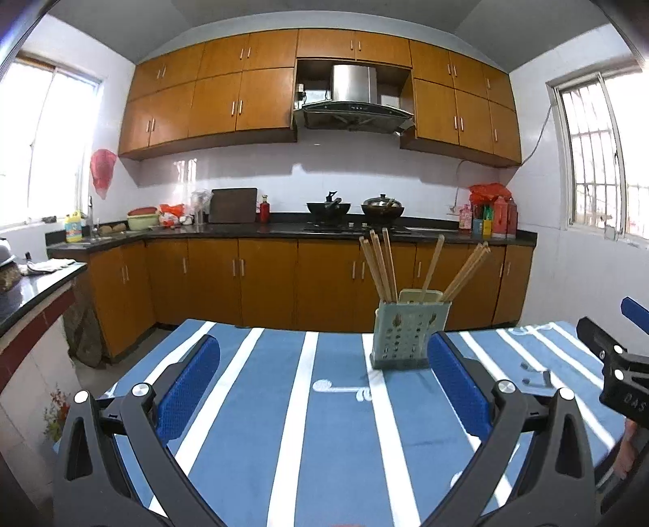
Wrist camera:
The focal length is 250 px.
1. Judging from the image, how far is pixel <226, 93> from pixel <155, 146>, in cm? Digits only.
73.1
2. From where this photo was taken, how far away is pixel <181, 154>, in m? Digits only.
1.899
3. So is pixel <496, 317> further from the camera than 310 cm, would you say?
no
